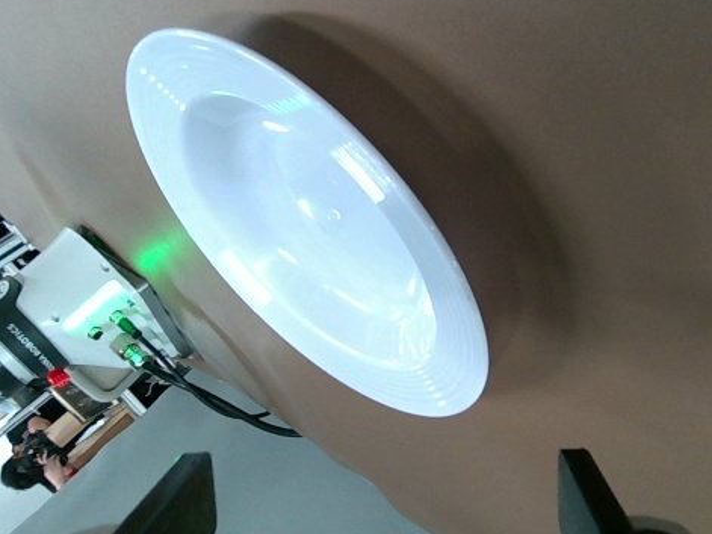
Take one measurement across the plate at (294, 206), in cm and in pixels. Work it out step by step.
Physical size: about 20.5 cm
Opposite edges: (142, 40), (471, 403)
Size in pixels = sqrt((471 - 142)^2 + (403 - 40)^2) = 490 px
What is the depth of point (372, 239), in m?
0.280
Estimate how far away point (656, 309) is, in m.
0.202
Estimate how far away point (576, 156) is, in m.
0.182
